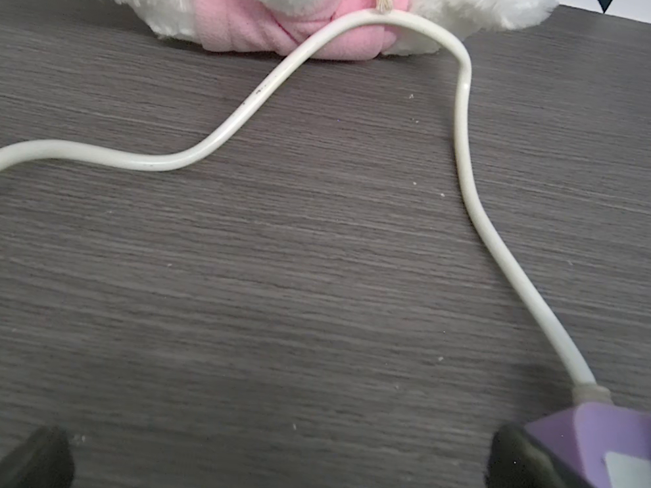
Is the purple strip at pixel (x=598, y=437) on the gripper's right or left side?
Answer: For the purple strip at pixel (x=598, y=437), it's right.
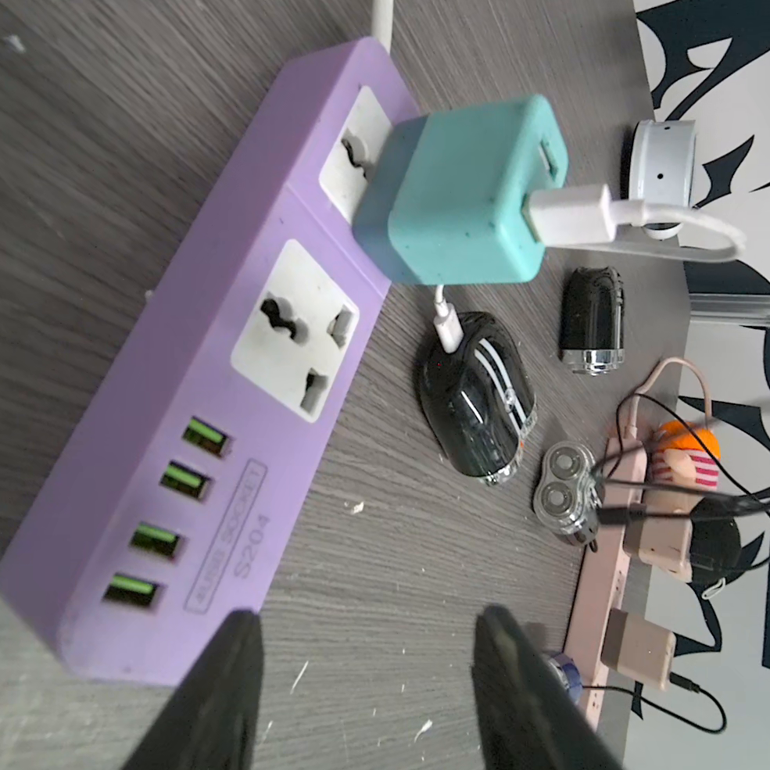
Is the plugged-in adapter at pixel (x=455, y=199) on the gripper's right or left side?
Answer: For the plugged-in adapter at pixel (x=455, y=199), it's right.
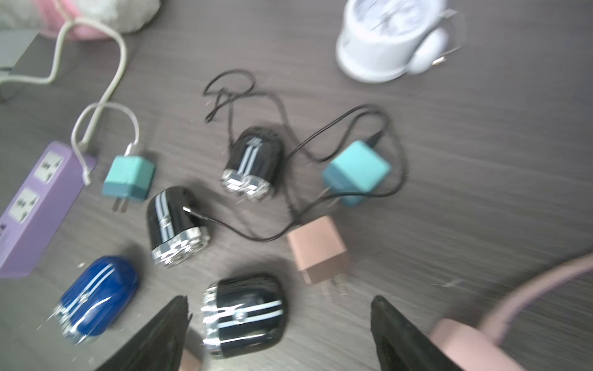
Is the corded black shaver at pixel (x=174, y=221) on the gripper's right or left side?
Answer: For the corded black shaver at pixel (x=174, y=221), it's left.
